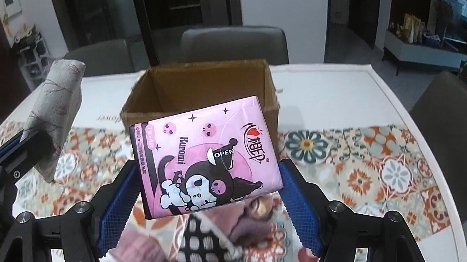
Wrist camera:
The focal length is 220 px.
Straight-line distance, the box at (198,92) to the patterned tablecloth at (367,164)? Roughly is fine. Use a full sentence.

As the crow flies, the box to the patterned tablecloth is 37 cm.

To pick up the pink Kuromi tissue pack, how wide is it across? Roughly is fine. Use a full sentence.

The pink Kuromi tissue pack is approximately 7 cm in width.

how far away is the pink Kuromi tissue pack from the camera in this shot
Roughly is fine. Use a full sentence.

The camera is separated from the pink Kuromi tissue pack by 10 cm.

